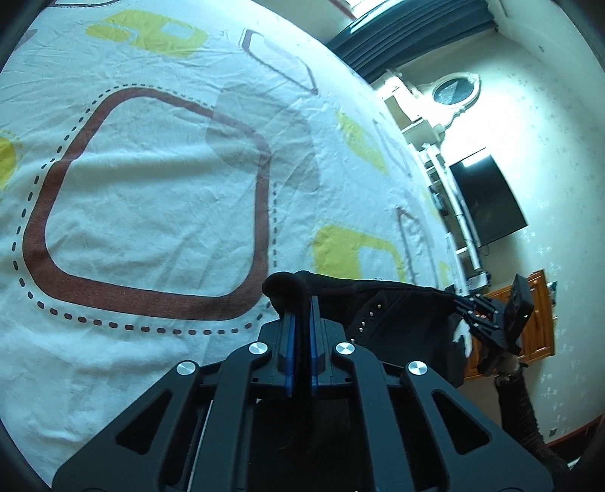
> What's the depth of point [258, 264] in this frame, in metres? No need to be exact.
The depth is 0.19m.
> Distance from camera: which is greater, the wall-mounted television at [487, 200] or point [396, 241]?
My answer is the wall-mounted television at [487, 200].
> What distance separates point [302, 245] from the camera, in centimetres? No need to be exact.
Close to 24cm.
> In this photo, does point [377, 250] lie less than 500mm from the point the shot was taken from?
yes
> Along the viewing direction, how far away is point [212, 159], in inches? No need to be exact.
Roughly 8in.
